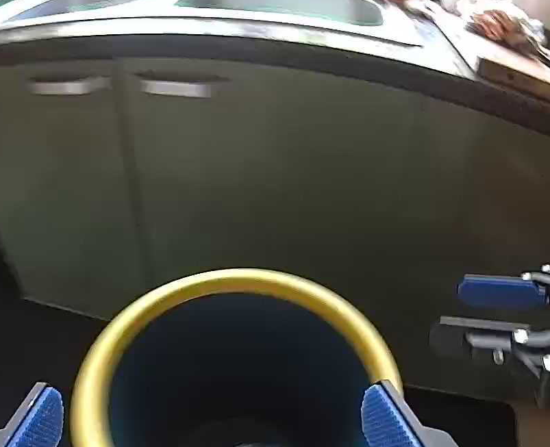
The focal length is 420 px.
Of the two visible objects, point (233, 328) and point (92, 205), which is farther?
point (92, 205)

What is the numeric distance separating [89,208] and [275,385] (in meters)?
0.497

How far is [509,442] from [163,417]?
95.5 centimetres

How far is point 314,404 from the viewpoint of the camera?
0.384 meters

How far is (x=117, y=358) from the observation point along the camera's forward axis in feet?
0.959

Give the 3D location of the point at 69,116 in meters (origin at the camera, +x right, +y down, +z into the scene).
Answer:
(-0.310, -0.176, 0.585)

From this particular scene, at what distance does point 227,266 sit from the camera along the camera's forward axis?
75.1 cm

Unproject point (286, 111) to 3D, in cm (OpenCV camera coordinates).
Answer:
(1.8, -14.6, 53.8)

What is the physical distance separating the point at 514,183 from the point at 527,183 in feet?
0.075

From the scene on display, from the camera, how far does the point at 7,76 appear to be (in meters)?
0.544

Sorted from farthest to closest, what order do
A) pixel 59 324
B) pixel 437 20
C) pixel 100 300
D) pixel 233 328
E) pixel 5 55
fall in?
1. pixel 59 324
2. pixel 100 300
3. pixel 437 20
4. pixel 5 55
5. pixel 233 328

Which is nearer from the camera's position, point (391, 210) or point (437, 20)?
point (391, 210)

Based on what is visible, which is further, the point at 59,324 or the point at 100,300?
the point at 59,324

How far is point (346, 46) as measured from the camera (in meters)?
0.472

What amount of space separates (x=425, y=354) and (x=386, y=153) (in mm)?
483

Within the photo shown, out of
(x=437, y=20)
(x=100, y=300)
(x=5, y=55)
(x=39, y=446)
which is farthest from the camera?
(x=100, y=300)

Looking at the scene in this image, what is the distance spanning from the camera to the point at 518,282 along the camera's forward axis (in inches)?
9.25

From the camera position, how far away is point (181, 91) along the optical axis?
0.520 meters

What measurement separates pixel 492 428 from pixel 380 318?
502 mm

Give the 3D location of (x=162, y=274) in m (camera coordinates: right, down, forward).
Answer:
(-0.220, 0.099, 0.803)

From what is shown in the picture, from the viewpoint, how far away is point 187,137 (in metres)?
0.587

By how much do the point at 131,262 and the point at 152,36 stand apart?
46.4 centimetres

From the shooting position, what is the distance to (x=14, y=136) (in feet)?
2.052
